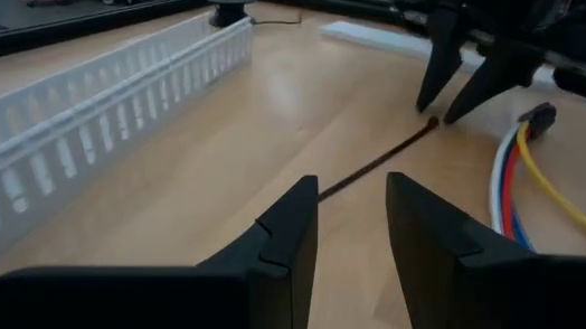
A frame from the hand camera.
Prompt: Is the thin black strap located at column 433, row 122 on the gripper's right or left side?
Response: right

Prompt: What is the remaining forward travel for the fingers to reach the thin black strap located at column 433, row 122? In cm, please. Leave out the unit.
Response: 18.7

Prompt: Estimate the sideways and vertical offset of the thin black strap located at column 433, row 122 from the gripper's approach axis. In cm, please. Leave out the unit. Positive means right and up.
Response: 8.7, -4.0

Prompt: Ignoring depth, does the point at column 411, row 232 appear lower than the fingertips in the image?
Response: yes

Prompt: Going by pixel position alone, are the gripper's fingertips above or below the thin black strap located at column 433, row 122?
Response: below

